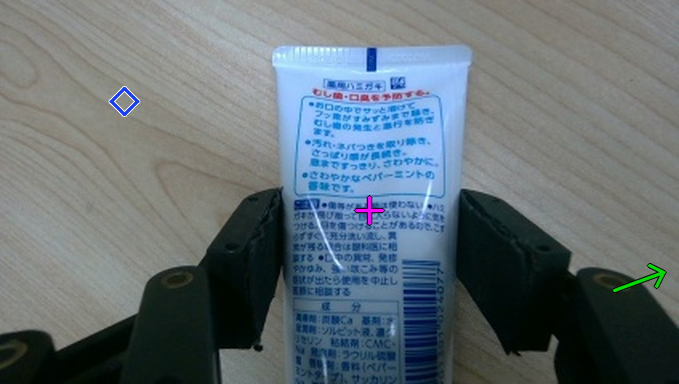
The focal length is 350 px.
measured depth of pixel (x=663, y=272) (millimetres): 106
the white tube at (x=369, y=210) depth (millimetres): 90
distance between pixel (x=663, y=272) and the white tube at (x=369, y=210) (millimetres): 95
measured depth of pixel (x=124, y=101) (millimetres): 117
